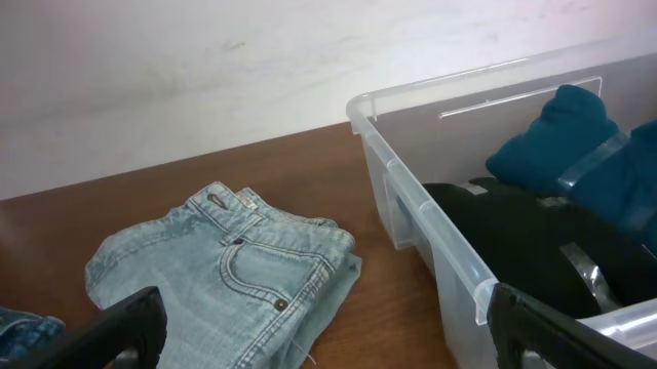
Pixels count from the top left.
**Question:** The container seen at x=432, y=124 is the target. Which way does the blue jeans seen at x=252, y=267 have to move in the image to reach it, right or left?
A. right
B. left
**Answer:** A

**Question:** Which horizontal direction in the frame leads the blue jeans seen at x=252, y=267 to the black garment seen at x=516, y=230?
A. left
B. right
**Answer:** B

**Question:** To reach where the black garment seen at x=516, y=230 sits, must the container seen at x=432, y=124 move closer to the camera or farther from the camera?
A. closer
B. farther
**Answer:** A

